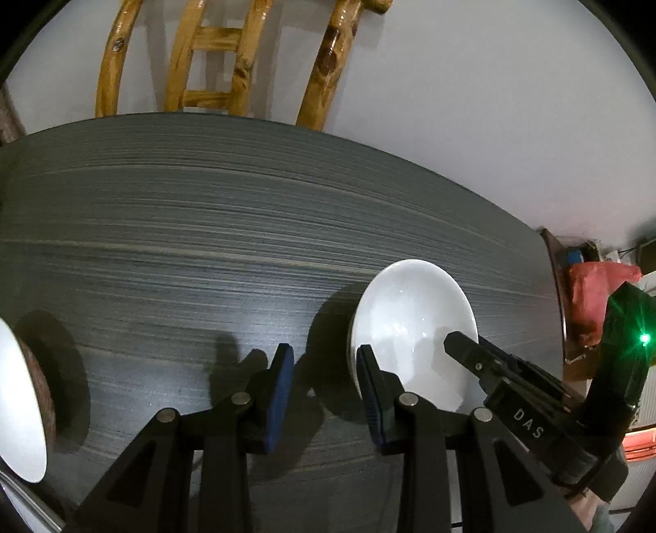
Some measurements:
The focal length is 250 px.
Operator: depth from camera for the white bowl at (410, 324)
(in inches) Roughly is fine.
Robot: Its depth is about 7 in.
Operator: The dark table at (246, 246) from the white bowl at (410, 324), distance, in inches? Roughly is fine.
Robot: It's about 5 in.
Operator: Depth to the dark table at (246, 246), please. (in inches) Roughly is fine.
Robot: About 7 in from the camera.
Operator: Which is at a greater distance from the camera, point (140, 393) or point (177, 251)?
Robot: Point (177, 251) sits farther back.
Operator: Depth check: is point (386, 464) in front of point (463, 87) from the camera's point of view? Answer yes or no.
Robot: yes
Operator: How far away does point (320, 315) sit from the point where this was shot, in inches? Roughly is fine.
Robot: It's about 7 in away.
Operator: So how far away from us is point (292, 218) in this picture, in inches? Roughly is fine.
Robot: 8 in, roughly.
